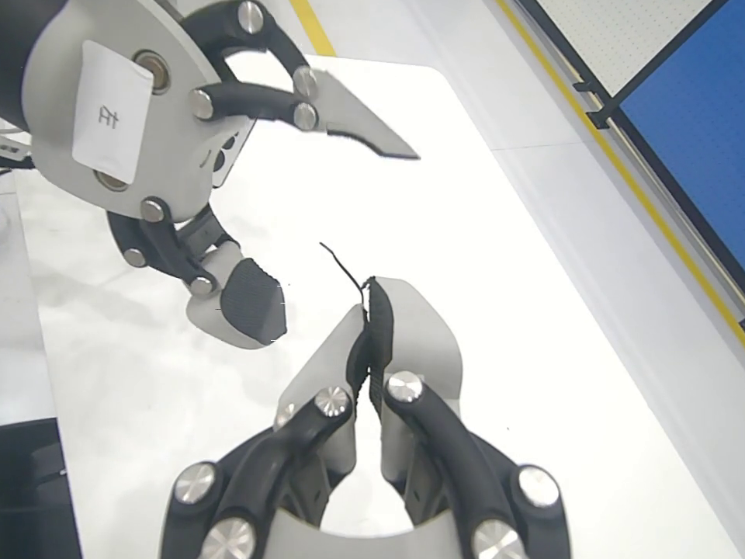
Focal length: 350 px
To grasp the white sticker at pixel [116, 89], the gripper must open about 0.022m.
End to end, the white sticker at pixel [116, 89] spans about 0.038m.
